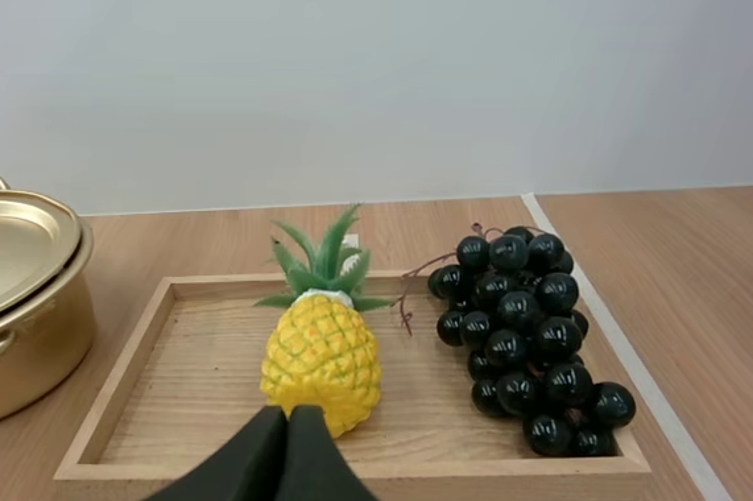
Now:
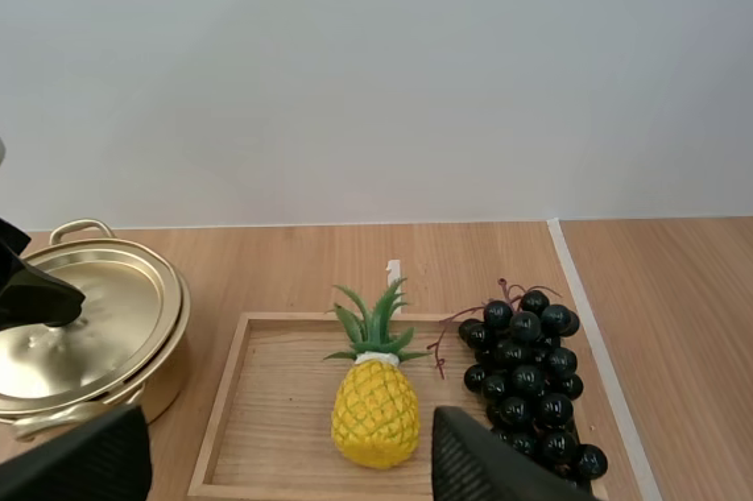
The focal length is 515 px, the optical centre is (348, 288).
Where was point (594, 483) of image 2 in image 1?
[618, 433]
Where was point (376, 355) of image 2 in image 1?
[322, 292]
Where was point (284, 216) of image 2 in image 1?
[227, 198]
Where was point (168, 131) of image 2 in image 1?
[91, 89]
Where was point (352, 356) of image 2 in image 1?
[293, 300]
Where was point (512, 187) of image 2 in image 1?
[480, 156]
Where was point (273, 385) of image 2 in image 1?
[195, 355]
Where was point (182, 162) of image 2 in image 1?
[108, 130]
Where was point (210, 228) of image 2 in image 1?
[142, 214]
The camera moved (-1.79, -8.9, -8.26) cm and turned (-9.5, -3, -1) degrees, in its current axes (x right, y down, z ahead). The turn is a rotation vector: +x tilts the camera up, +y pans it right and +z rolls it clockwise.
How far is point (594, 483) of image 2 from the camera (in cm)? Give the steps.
Match in image 1: (618, 433)
Lens distortion: small
Corrected for the turn = (618, 433) rotated by (9.5, 3, 1) degrees = (642, 352)
Shift in y = 352 - 483 = -131 px
Pixels from centre = 352 - 288 = 64 px
Depth = (focal length * move down - pixels from centre * move ahead) / shift = (515 * (-8.9) - 64 * (-8.26)) / (-131) = (-4583.5 - (-528.64)) / (-131) = -4054.86 / (-131) = 31.0 cm
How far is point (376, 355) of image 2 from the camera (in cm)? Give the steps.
Match in image 1: (322, 292)
Lens distortion: small
Corrected for the turn = (322, 292) rotated by (9.5, 3, 1) degrees = (350, 206)
Shift in y = 206 - 355 = -149 px
Pixels from centre = 206 - 288 = -82 px
Depth = (focal length * move down - pixels from centre * move ahead) / shift = (515 * (-8.9) - (-82) * (-8.26)) / (-149) = (-4583.5 - 677.32) / (-149) = -5260.82 / (-149) = 35.3 cm
